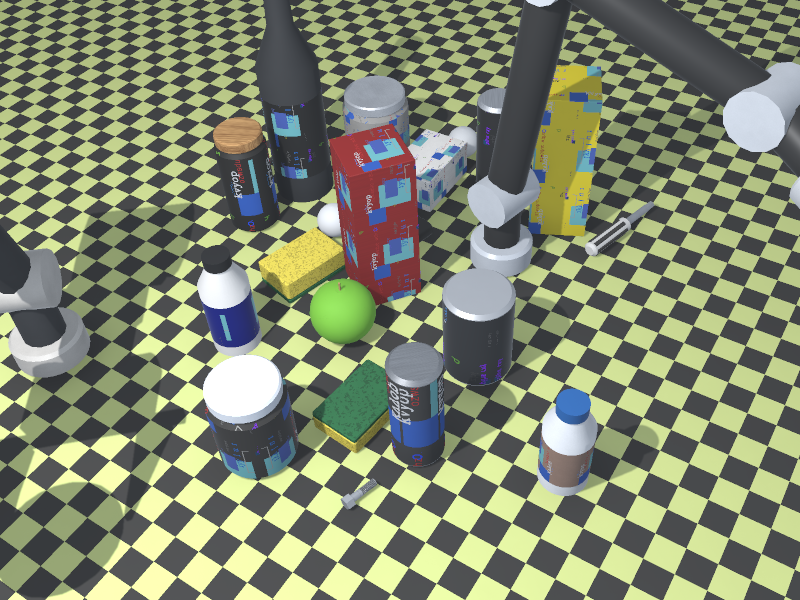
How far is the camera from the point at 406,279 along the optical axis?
1.012 metres

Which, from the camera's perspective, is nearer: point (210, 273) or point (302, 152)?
point (210, 273)

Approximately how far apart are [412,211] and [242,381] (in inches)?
10.47

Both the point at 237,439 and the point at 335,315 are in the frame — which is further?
the point at 335,315

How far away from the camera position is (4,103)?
53.77 inches

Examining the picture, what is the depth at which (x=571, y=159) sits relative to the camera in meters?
1.009

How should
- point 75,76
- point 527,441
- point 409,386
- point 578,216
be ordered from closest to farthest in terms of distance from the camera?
point 409,386, point 527,441, point 578,216, point 75,76

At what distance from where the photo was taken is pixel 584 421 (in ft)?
2.536

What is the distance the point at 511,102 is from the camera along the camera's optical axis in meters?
0.875

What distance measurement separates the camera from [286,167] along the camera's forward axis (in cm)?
112.5

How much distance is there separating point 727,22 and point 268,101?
2.677 ft

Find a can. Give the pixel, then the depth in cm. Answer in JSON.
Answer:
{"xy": [416, 403], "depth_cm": 79.0}

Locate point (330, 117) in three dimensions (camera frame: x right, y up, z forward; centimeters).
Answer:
(-10.3, 27.0, 129.7)

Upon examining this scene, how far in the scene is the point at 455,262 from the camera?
106.9 centimetres

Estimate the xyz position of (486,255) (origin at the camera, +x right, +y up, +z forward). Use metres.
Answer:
(0.101, 0.052, 1.027)

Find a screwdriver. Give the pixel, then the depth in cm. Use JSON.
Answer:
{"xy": [614, 231], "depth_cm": 106.6}

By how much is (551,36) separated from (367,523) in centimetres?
48.5

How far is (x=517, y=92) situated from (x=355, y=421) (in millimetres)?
364

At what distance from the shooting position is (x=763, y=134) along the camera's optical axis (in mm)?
740
